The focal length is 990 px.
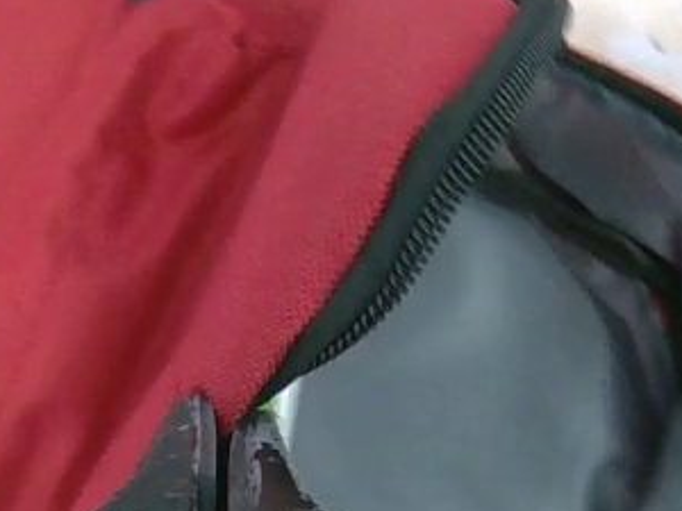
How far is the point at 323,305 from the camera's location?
137 mm

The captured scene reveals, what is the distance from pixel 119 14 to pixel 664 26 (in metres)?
0.223

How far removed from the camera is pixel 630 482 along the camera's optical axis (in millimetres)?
341

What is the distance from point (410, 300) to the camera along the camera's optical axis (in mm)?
370

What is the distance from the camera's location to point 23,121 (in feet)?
1.226

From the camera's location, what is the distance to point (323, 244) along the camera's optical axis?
14.3 centimetres

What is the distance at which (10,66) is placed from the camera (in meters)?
0.378

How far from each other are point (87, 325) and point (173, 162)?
72 mm

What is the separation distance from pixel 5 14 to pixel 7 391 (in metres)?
0.150

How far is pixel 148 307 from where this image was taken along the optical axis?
36.8 centimetres

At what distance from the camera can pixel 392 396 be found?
0.367 meters

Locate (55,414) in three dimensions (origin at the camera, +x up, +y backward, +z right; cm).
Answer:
(-5.9, -35.1, -10.6)

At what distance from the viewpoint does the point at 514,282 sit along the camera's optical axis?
0.363 metres

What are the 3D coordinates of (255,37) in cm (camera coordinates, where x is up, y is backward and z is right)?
(8.4, -38.3, -3.4)

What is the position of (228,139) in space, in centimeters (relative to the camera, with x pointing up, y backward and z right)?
(4.4, -38.0, -4.5)
